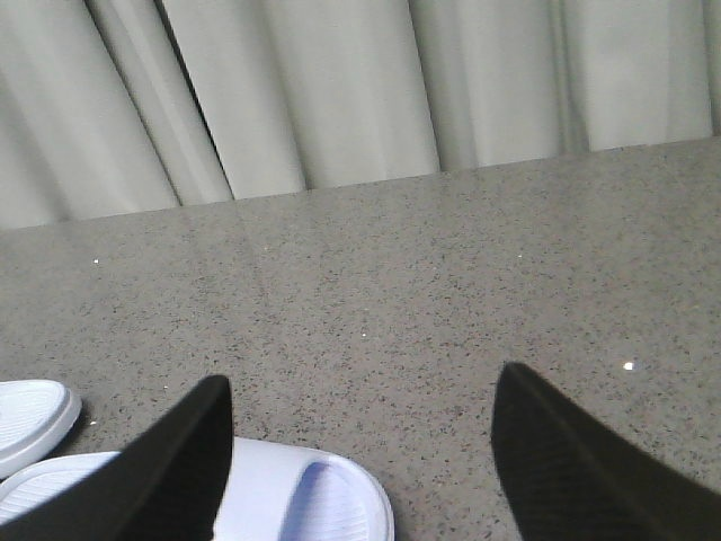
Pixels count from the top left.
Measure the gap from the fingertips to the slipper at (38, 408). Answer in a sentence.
The slipper at (38, 408) is located 35.7cm from the end effector's fingertips.
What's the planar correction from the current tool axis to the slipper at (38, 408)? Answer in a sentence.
The alignment correction needed for the slipper at (38, 408) in the tool frame is 22.3cm left and 16.1cm down.
